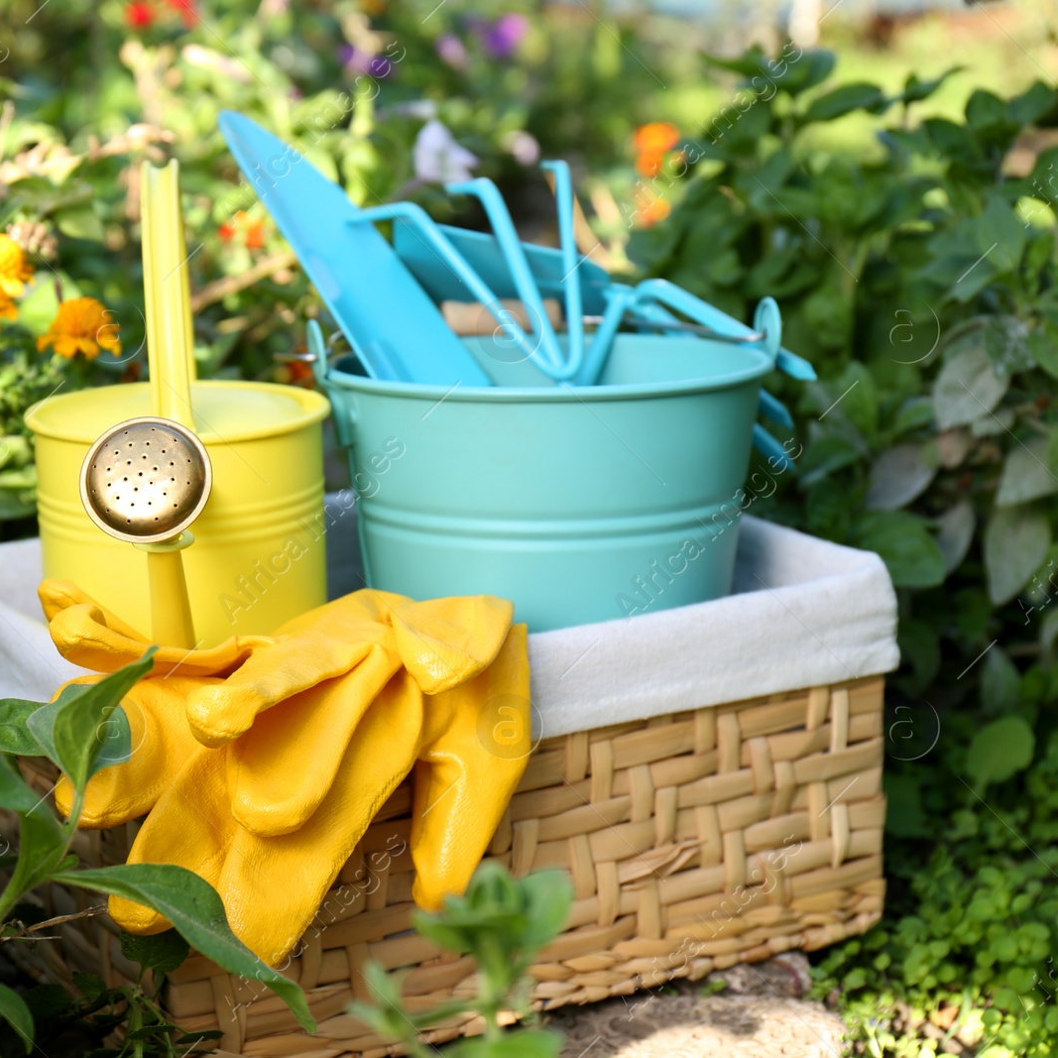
Could you check if the yellow rubber glove located at (313, 751) is closer to the camera than 100 centimetres? Write 1 for yes and 0 for no. 1
Camera-to-turquoise metal bucket range? (Unit: cm) Answer in a sentence. Its depth is about 96.0 centimetres.
Distance from the yellow rubber glove located at (313, 751) to the watering can handle located at (166, 293)? (Unit: cm) Answer in a sentence. They're about 21.6 centimetres apart.
Where along the depth axis is the white fabric basket liner, counting from the camera? (Unit: cm) Answer in a sentence. The depth is 92.7 centimetres.
Compute the depth of the watering can handle located at (166, 293) in camera coordinates. (Unit: cm) Answer in a sentence. It's about 92.0 centimetres away.
